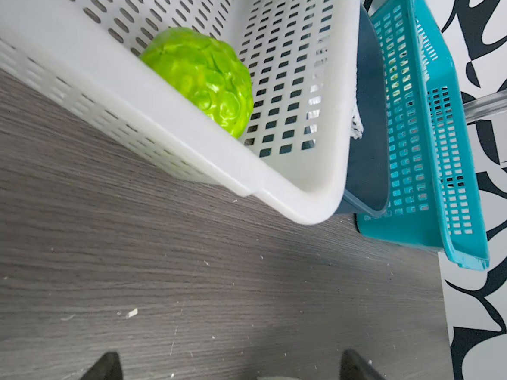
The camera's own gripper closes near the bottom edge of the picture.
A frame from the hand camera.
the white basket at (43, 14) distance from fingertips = 4.1 inches.
